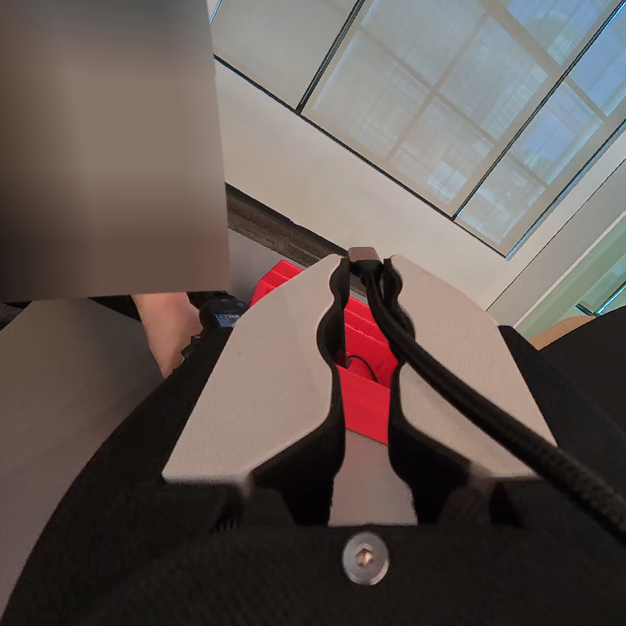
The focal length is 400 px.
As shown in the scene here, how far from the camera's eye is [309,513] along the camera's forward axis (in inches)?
18.29

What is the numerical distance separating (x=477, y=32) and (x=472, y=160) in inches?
35.39

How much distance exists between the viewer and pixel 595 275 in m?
3.144

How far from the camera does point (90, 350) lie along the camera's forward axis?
491 millimetres

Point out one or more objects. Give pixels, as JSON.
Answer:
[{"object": "large window", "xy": [436, 25]}, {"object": "braided black cable", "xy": [487, 413]}]

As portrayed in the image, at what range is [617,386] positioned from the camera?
0.448 m

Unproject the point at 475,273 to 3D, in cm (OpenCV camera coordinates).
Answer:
(154.2, -38.0, 349.8)

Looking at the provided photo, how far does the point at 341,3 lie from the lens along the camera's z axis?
2435mm

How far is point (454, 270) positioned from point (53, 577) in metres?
3.700

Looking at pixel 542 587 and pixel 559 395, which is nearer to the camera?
pixel 542 587

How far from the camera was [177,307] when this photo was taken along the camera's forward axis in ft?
1.477

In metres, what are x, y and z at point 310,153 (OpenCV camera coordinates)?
(0.007, -1.199, 2.883)

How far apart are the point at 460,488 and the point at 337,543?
2.4 centimetres

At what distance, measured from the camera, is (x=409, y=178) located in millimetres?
3077

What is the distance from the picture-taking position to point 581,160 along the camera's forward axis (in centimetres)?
299.3

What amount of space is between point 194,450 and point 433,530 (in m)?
0.041
